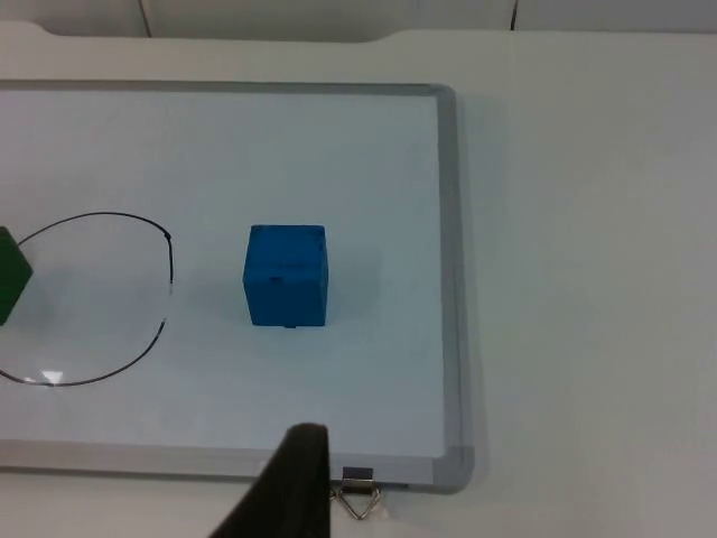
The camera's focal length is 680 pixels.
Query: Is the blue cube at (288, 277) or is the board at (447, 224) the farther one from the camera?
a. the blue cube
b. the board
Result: b.
